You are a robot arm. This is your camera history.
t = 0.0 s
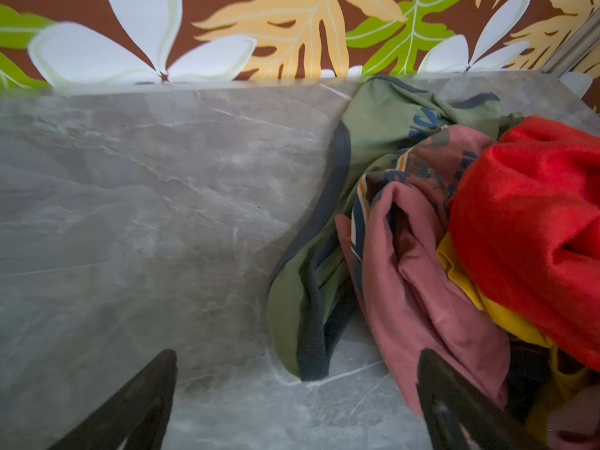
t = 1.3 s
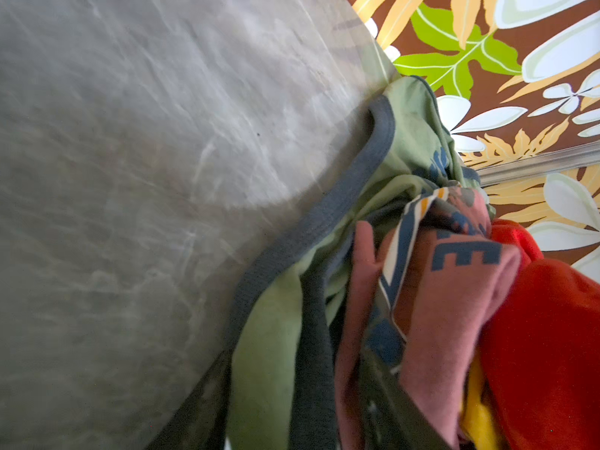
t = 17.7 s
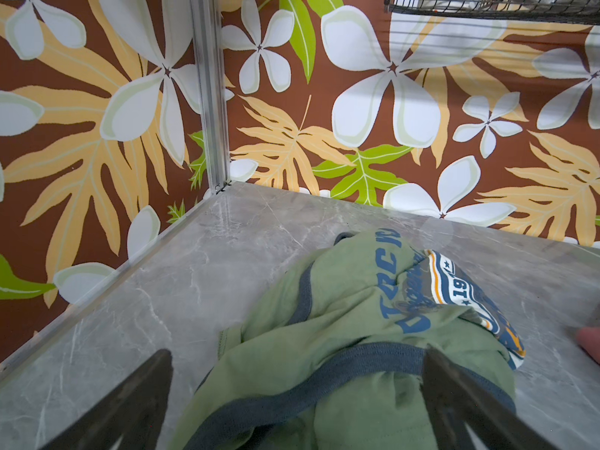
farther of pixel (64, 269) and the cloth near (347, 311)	pixel (64, 269)
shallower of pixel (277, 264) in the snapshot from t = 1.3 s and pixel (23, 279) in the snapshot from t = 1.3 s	pixel (23, 279) in the snapshot from t = 1.3 s
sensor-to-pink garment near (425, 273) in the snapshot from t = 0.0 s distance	156 mm
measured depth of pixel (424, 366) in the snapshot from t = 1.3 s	96 mm
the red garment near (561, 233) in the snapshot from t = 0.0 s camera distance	99 mm
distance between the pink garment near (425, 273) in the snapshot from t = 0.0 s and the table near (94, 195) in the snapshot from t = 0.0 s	257 mm
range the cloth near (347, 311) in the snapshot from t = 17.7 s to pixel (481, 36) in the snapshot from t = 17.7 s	427 mm
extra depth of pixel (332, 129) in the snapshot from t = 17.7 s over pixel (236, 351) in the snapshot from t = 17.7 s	295 mm
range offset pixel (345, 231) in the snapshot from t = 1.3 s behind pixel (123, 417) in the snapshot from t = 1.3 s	67 mm
